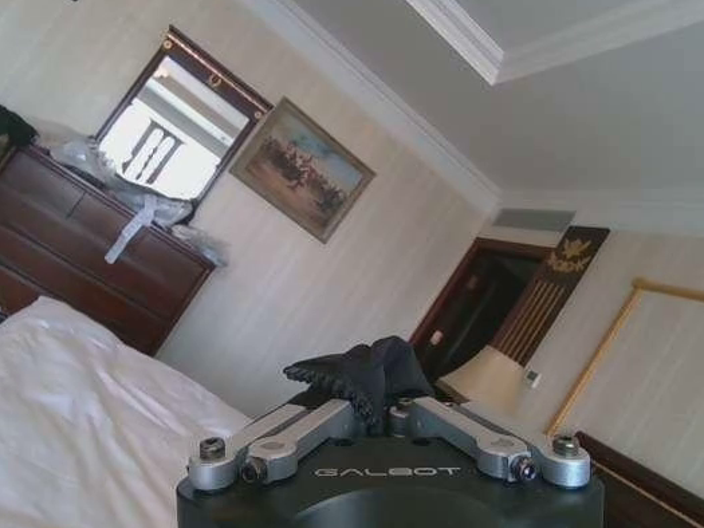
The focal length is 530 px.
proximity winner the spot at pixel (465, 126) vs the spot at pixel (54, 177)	spot at pixel (54, 177)
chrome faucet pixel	not in view
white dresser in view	no
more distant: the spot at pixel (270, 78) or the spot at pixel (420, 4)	spot at pixel (270, 78)
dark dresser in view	yes
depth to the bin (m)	not in view
